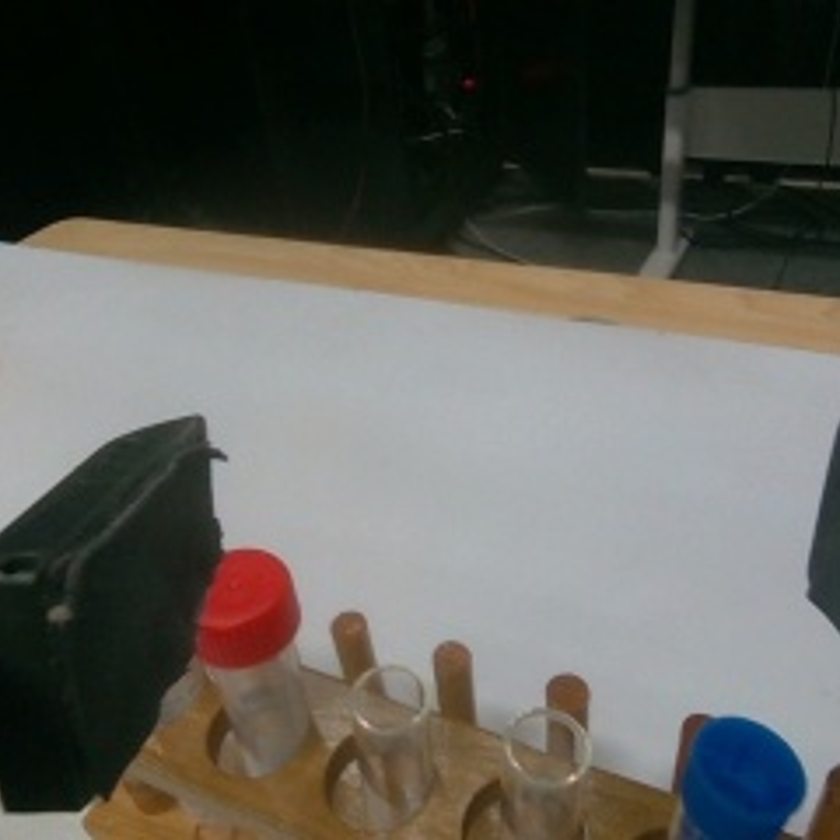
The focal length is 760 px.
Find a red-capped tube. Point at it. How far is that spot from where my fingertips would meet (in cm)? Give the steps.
Where the fingertips would meet: pixel (496, 463), depth ≈ 11.2 cm
Red-capped tube: pixel (246, 610), depth ≈ 13.4 cm
Forward = object depth - fingertip depth = 13.4 - 11.2 = 2.2 cm
Right of the fingertips ≈ -4.2 cm
Down from the fingertips ≈ 2.7 cm
Total distance = √(forward² + right² + down²) = √(2.2² + (-4.2)² + 2.7²) = 5.5 cm
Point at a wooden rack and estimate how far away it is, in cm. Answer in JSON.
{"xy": [292, 789], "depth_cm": 15.4}
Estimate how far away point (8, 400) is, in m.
0.447
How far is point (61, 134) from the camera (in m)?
1.454
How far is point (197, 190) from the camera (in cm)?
167.9
